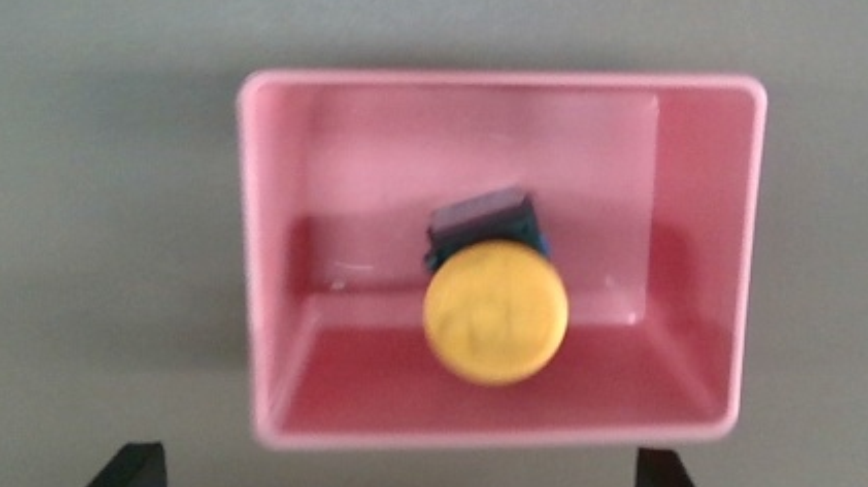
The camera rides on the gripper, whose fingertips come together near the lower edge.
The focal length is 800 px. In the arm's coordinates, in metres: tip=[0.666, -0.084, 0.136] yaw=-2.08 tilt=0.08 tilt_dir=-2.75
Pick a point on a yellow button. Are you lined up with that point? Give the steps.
Yellow button: pixel (493, 304)
Where the gripper would land: (404, 280)
Error right in the image ≈ 0.023 m
Error up in the image ≈ 0.018 m, after correcting for the viewing angle (in raw pixels, the point is below the landing spot)
Image right, in the arm's axes = (cos(yaw), sin(yaw)) = (cos(-2.08), sin(-2.08)) = (-0.487, -0.873)
Image up, in the arm's axes = (-sin(yaw), cos(yaw)) = (0.873, -0.487)
Move = error right * image right + error up * image up = 0.023 * (-0.487, -0.873) + 0.018 * (0.873, -0.487) = (0.005, -0.029) m
Goal = tip + move = (0.666, -0.084) + (0.005, -0.029) = (0.671, -0.113) m
Distance to move = sqrt(0.005^2 + (-0.029)^2) = 0.029 m
Lined up (within 0.02 m)? 0.029 >= 0.02, so no
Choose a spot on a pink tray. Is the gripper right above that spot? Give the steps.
Pink tray: pixel (636, 166)
Where the gripper would land: (404, 280)
Error right in the image ≈ 0.086 m
Error up in the image ≈ 0.041 m
Image right, in the arm's axes = (cos(yaw), sin(yaw)) = (cos(-2.08), sin(-2.08)) = (-0.487, -0.873)
Image up, in the arm's axes = (-sin(yaw), cos(yaw)) = (0.873, -0.487)
Move = error right * image right + error up * image up = 0.086 * (-0.487, -0.873) + 0.041 * (0.873, -0.487) = (-0.006, -0.095) m
Goal = tip + move = (0.666, -0.084) + (-0.006, -0.095) = (0.660, -0.179) m
Distance to move = sqrt((-0.006)^2 + (-0.095)^2) = 0.095 m
Lined up (within 0.02 m)? 0.095 >= 0.02, so no
